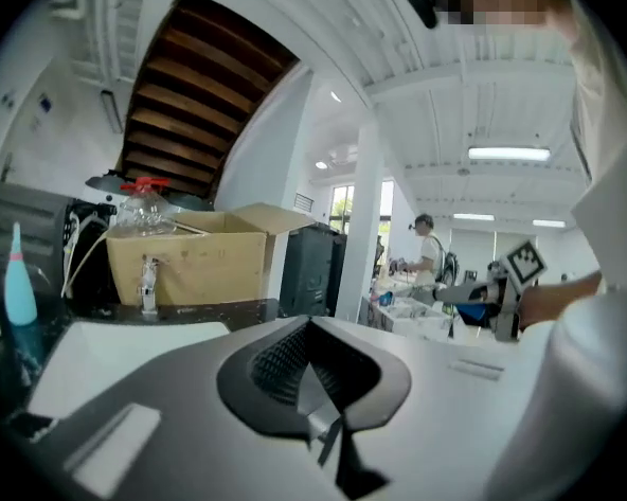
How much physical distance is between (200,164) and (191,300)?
73.79 inches

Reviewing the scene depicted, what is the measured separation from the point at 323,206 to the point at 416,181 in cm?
430.0

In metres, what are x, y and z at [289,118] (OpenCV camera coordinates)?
(-0.180, -1.048, 1.025)

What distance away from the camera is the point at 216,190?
2037 millimetres

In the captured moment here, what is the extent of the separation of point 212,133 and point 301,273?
5.892 feet

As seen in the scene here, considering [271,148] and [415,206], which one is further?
[415,206]

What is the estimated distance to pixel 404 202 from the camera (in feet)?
18.69

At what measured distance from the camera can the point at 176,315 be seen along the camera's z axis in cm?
37.0

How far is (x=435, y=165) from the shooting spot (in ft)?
7.45

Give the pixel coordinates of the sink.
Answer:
(115, 345)

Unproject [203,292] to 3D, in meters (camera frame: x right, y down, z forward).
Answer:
(-0.379, 0.152, 0.481)

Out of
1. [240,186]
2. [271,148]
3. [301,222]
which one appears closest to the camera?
[301,222]

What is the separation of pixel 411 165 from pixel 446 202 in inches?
87.06

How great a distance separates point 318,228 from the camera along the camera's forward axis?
1.26m

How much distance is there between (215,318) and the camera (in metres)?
0.43

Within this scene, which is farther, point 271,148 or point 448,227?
point 448,227

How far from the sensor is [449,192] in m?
3.05

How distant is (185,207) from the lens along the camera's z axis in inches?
43.07
